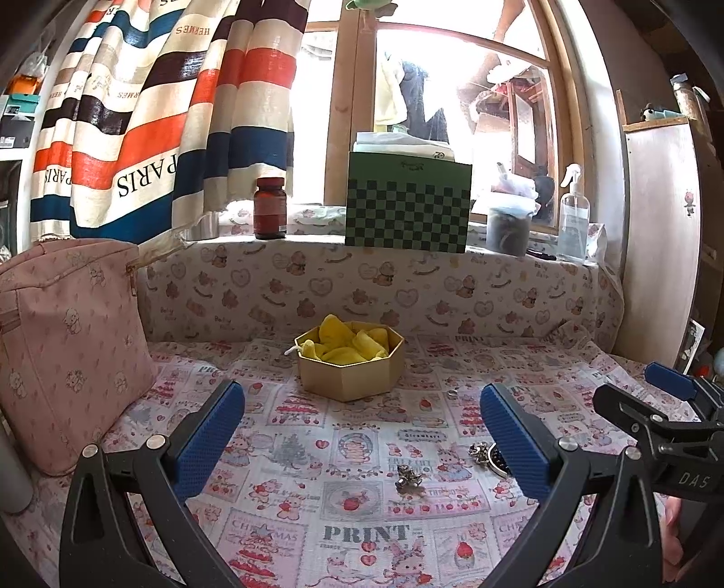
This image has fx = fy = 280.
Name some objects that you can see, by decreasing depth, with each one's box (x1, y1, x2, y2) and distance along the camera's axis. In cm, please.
1. clear spray bottle: [557, 164, 590, 262]; 42.5 cm
2. dark red bottle: [253, 177, 287, 240]; 40.7 cm
3. yellow cloth: [319, 314, 355, 350]; 35.9 cm
4. green checkered box: [345, 152, 472, 253]; 35.8 cm
5. yellow cloth: [367, 328, 390, 353]; 34.5 cm
6. yellow cloth: [322, 347, 367, 366]; 33.9 cm
7. yellow cloth: [352, 331, 388, 360]; 32.9 cm

